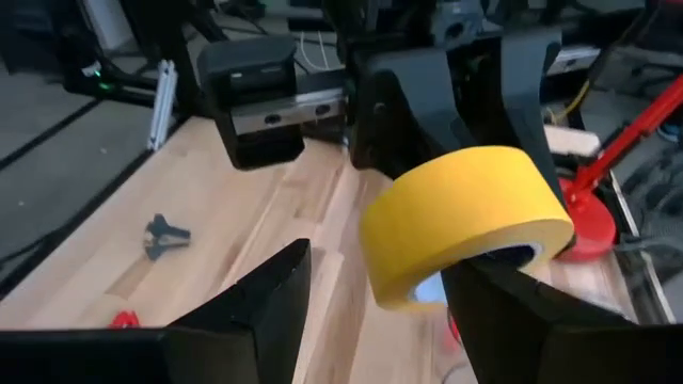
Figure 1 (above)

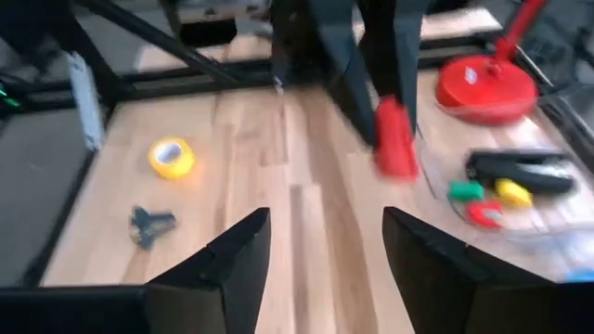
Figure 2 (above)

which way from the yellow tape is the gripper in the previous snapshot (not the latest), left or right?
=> left
